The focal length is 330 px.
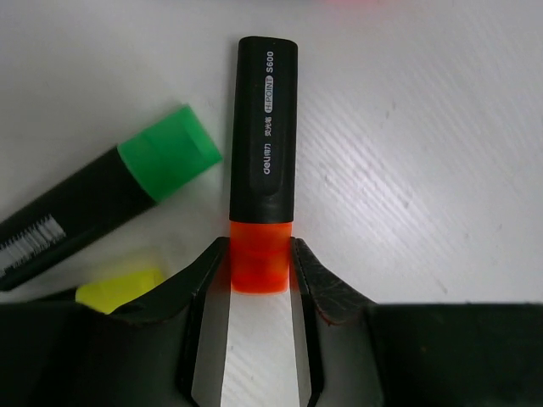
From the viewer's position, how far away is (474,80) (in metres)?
0.157

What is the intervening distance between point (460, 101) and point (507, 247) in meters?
0.084

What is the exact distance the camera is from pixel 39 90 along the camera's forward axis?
0.128 meters

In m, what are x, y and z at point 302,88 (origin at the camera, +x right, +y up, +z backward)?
(0.012, 0.052, -0.144)

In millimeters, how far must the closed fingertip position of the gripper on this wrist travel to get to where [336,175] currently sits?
47

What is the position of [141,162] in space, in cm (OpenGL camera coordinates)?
(-5.0, 1.7, -12.4)

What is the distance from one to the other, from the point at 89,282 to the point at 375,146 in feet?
0.467

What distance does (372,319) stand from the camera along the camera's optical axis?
0.033 meters

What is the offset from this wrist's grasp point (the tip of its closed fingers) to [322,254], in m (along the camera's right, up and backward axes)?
(0.030, -0.006, -0.011)

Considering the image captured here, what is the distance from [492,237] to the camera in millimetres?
175

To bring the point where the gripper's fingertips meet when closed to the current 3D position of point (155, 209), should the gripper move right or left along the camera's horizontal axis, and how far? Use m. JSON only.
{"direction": "left", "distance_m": 0.045}

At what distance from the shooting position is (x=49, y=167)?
13.3 cm

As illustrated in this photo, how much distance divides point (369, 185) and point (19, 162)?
5.90 inches

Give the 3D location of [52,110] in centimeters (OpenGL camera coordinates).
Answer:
(-8.8, 3.9, -13.0)

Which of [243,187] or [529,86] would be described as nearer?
[243,187]

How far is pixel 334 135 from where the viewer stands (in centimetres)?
15.0

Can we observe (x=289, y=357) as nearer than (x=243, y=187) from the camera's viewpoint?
No

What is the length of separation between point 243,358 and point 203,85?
0.130 meters

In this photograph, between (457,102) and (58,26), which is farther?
(457,102)

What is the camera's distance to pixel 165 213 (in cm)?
14.4

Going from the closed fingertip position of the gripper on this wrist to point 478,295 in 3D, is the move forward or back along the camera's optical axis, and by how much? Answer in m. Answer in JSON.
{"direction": "forward", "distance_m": 0.032}

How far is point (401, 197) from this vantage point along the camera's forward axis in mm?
162

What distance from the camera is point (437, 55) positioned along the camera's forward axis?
5.95 inches

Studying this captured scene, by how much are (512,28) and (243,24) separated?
0.416 feet

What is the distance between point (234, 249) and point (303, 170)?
0.047 metres
